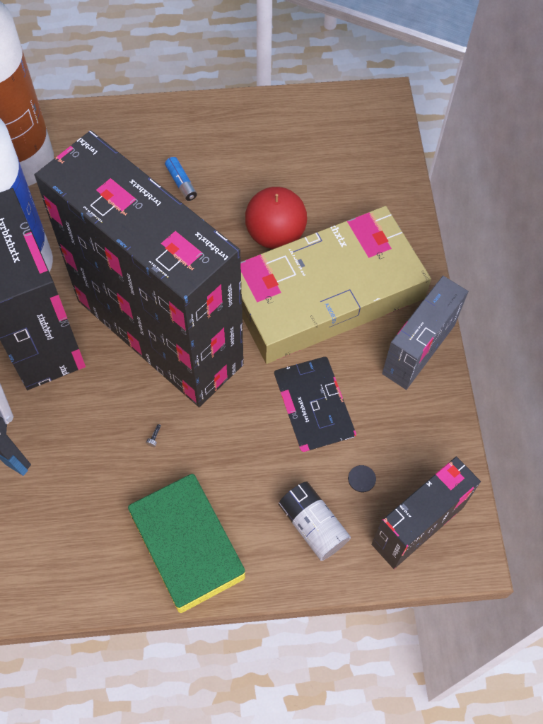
Q: Measure the straight-line distance from the box near (147, 266) to the battery near (181, 179).
A: It comes to 29.2 centimeters.
Q: Tell me the distance from the camera to the bolt near (152, 440).
A: Maybe 85.4 centimeters.
Q: Please determine whether the box near (147, 266) is closer to the camera than the battery near (181, 179). (yes/no)
A: yes
